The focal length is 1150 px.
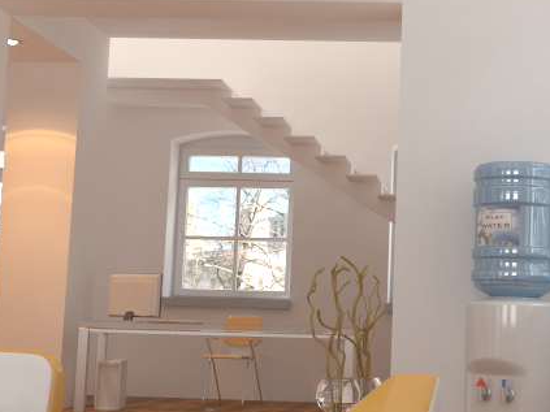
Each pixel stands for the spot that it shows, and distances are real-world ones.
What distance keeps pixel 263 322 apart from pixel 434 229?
6713 millimetres

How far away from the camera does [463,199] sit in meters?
5.21

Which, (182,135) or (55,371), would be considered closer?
(55,371)

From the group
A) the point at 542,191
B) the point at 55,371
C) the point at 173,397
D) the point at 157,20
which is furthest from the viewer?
the point at 173,397

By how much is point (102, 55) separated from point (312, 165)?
2207mm

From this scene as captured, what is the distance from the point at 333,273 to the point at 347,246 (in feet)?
20.9

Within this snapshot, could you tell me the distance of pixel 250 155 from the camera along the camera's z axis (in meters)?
12.3

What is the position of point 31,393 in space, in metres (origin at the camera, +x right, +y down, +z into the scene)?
(-0.86, 0.67, 4.29)

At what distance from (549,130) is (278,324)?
6883 mm

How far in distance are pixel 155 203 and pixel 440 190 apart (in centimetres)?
717

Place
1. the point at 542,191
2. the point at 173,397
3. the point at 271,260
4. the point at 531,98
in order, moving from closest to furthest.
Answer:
the point at 542,191 → the point at 531,98 → the point at 173,397 → the point at 271,260

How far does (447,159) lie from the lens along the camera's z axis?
524 centimetres

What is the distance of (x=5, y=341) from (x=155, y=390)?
6.96 ft

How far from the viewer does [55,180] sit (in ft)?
33.8

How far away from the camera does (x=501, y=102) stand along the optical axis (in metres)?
5.22

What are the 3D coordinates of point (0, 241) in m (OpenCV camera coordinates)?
(-2.33, 0.30, 10.33)

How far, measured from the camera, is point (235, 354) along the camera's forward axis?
1130 cm

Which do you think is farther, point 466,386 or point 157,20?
point 157,20

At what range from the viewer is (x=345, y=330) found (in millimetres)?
9684

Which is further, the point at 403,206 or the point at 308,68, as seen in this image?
the point at 308,68

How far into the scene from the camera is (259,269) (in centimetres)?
1400

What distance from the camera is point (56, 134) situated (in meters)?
10.3

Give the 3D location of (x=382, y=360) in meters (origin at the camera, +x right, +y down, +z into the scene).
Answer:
(1.08, 1.55, 11.54)
